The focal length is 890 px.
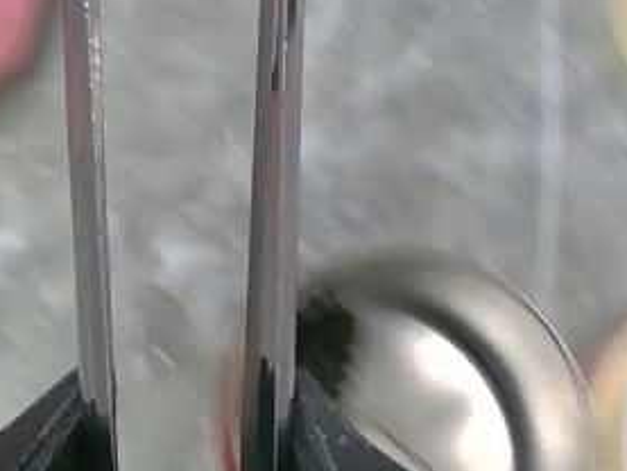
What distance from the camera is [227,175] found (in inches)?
13.35

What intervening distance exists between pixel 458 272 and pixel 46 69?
0.176 meters

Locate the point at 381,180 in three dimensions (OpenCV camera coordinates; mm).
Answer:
(26, -21, 353)

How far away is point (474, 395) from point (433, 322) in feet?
0.096

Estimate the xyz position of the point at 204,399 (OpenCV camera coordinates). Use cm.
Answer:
(-3.8, 5.7, 30.5)

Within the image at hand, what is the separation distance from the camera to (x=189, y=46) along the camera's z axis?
0.356m

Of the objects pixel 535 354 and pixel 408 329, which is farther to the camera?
pixel 408 329

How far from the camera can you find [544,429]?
294 millimetres

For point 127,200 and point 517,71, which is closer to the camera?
point 127,200

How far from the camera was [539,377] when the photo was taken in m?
0.293

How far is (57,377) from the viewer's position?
29.7 centimetres

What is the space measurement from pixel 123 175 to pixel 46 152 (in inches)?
1.18

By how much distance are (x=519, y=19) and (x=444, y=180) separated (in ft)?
0.293

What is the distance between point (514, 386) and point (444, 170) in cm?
9.5

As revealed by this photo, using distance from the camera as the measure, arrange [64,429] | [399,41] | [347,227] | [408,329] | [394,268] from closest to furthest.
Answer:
[64,429] < [394,268] < [408,329] < [347,227] < [399,41]

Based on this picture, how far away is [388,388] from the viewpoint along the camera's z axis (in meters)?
0.312

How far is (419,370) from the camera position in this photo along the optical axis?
315mm

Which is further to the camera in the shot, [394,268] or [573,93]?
[573,93]

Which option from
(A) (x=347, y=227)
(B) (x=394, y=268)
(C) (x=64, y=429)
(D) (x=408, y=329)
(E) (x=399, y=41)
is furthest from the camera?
(E) (x=399, y=41)

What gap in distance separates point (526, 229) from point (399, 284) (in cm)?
8.8

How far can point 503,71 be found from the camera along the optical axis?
1.265 feet

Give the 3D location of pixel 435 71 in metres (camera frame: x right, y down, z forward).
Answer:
(0.050, -0.068, 0.378)

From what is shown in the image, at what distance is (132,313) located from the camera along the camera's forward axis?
1.020ft
